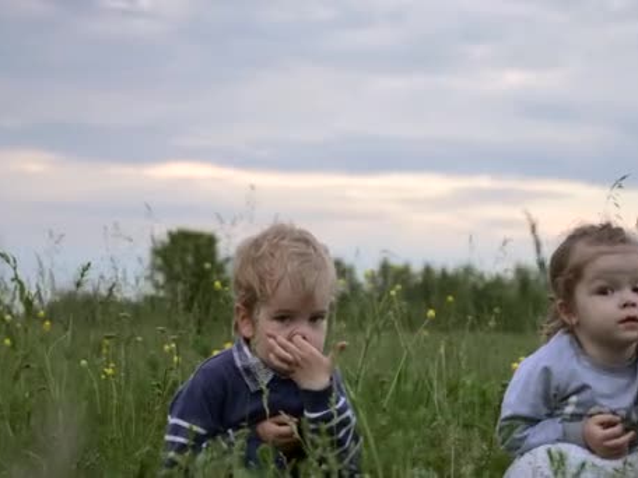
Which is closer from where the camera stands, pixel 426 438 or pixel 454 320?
pixel 426 438

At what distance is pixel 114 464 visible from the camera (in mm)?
4110

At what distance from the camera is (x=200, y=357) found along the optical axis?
549 centimetres

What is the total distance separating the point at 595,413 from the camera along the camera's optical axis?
3893 mm

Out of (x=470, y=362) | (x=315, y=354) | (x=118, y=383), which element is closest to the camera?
(x=315, y=354)

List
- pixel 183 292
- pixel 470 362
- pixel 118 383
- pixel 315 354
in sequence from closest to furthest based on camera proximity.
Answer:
pixel 315 354 → pixel 118 383 → pixel 470 362 → pixel 183 292

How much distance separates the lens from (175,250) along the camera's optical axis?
13115mm

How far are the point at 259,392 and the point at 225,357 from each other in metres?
0.16

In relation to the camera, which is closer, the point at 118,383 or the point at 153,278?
the point at 118,383

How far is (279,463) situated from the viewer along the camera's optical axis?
147 inches

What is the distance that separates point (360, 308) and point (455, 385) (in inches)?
79.3

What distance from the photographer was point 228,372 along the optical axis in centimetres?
381

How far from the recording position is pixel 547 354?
4015mm

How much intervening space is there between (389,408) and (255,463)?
2.86 ft

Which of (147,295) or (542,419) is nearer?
(542,419)

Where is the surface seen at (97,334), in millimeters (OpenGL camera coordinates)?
(-1124, -486, -6155)

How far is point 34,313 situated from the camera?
440 cm

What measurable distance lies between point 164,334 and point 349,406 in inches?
112

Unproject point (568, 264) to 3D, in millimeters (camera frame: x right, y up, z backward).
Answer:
(831, -86, -4006)

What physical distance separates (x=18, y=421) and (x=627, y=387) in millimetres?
2196

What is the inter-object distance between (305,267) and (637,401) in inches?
47.9

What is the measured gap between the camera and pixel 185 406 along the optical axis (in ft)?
12.5

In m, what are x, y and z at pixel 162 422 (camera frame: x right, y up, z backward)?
(-0.62, -0.73, -4.80)
